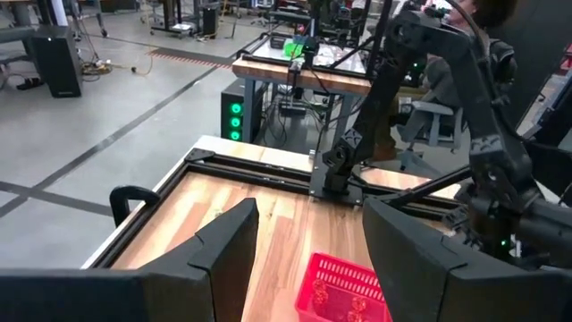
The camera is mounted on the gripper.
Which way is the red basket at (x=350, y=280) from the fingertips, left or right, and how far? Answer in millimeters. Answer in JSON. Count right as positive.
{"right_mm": 94}
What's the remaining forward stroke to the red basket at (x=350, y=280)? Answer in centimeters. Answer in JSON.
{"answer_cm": 29.0}
